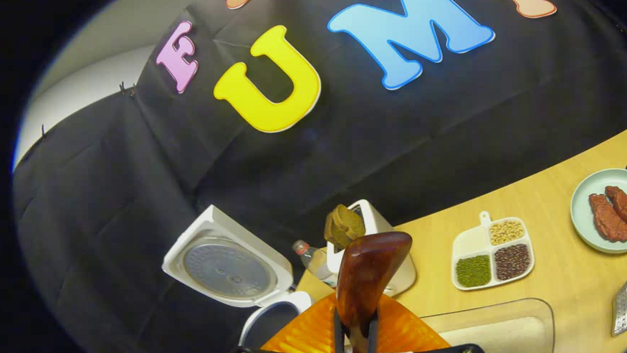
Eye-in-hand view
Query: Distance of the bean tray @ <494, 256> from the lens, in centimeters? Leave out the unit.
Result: 28
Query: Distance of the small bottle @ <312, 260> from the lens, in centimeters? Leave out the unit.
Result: 42
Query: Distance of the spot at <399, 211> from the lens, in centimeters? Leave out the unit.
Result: 63
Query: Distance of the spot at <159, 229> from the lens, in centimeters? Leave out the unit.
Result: 91
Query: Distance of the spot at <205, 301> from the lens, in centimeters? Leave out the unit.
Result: 95
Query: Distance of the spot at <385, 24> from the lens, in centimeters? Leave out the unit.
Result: 42
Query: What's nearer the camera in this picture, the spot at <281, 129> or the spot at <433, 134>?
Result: spot at <433, 134>
